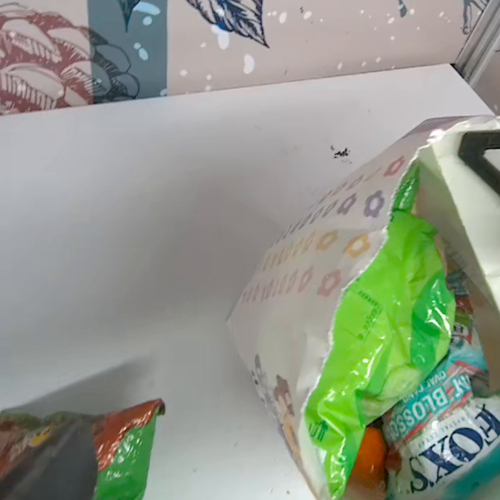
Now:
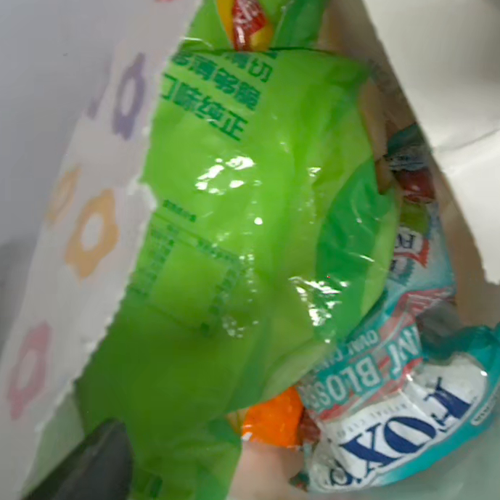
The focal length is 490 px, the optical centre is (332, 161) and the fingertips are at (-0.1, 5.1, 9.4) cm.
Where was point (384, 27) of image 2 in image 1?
[466, 220]
